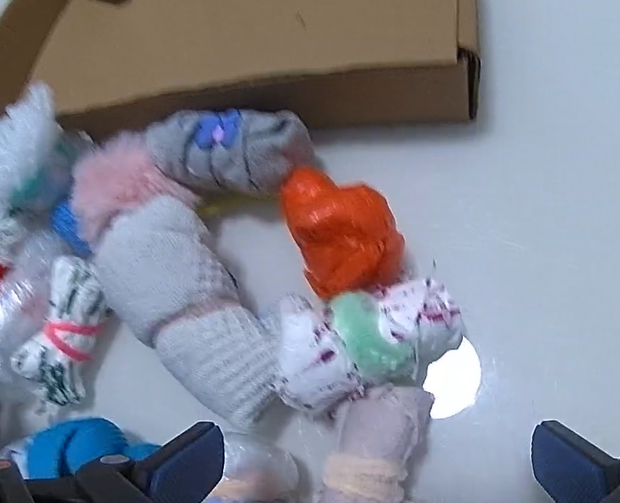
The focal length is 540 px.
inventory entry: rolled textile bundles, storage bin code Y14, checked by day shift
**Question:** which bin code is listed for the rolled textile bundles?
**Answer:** the bin code listed is Y14.

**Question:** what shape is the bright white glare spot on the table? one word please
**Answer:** round

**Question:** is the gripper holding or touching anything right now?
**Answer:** nothing, it looks empty

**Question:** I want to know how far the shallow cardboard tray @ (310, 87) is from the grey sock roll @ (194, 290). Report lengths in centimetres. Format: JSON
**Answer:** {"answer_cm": 9.5}

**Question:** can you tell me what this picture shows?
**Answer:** a bunch of rolled-up fabric bundles and some plastic-wrapped items lie on a shiny white surface next to a cardboard box, with two dark gripper fingers at the bottom.

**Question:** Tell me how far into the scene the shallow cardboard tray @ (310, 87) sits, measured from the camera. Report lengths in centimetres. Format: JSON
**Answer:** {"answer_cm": 22.0}

